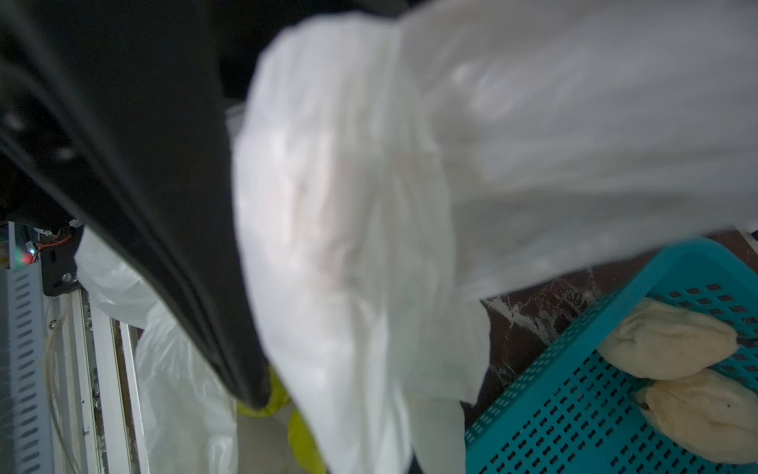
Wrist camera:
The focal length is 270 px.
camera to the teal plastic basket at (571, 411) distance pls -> 27.4 cm
